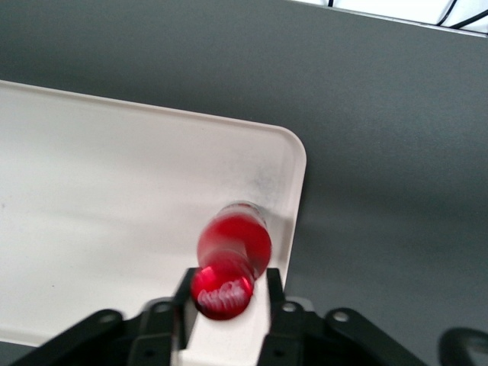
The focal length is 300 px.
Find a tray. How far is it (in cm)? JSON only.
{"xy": [112, 184], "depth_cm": 30.7}
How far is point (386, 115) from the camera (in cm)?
30.8
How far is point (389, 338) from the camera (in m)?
0.09
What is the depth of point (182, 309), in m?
0.11
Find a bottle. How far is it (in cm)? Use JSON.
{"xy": [234, 242], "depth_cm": 17.4}
